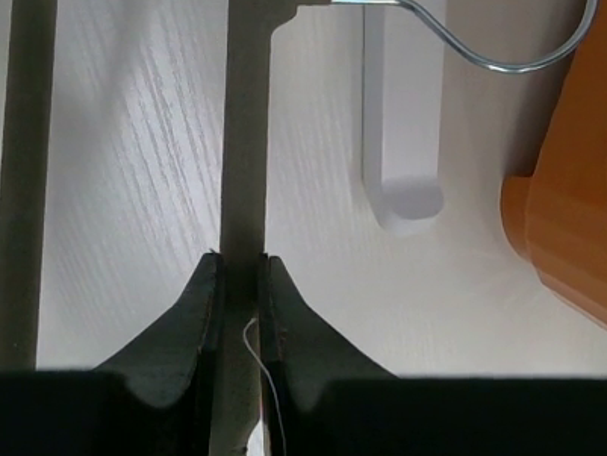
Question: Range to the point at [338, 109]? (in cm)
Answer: 26.5 centimeters

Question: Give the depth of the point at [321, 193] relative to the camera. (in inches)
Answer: 10.9 inches

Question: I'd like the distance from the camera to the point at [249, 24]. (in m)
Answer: 0.148 meters

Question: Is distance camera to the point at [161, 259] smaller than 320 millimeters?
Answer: Yes

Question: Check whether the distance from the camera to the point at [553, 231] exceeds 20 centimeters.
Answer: Yes

